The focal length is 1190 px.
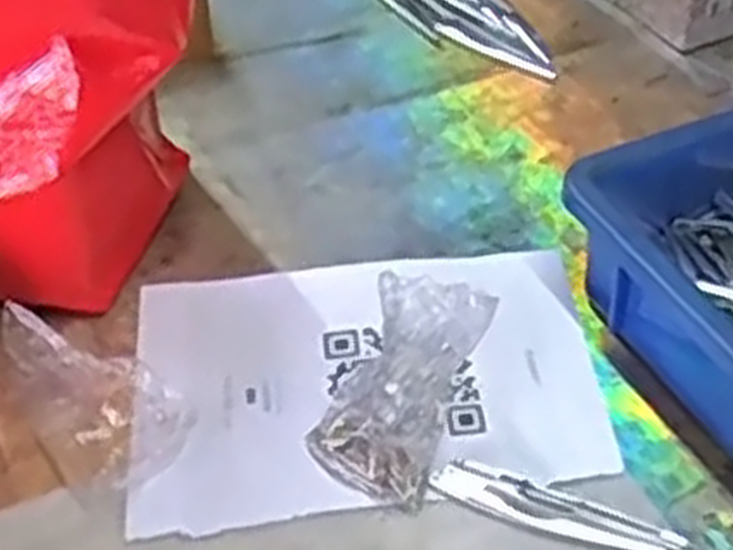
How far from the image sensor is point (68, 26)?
1.619ft

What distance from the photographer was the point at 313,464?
519 mm

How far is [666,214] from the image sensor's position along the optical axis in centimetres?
58.8

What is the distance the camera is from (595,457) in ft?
1.70

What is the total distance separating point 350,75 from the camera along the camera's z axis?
0.72 meters

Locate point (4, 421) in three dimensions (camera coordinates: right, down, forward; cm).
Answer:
(-15.6, 6.3, 54.5)

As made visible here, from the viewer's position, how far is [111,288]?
0.58m

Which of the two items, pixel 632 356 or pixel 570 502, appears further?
pixel 632 356

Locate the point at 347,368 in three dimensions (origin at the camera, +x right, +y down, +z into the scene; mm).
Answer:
(-8, 43, 558)

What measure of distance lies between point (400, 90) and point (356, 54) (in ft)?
0.14

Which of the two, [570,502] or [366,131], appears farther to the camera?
[366,131]

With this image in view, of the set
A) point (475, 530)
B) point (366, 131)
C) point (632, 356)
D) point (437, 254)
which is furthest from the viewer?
point (366, 131)

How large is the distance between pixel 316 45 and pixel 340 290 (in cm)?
21.1

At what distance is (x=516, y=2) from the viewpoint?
787 millimetres

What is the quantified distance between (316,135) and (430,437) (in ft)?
0.77

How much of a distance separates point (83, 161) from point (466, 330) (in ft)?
0.60

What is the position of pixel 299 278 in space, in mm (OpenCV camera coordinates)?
(-33, 1, 602)

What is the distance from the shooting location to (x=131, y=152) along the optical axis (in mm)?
593

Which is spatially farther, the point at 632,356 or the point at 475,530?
the point at 632,356

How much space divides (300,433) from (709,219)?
233 mm

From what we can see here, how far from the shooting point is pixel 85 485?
514mm

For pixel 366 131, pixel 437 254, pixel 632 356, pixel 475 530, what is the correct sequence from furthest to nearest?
pixel 366 131
pixel 437 254
pixel 632 356
pixel 475 530
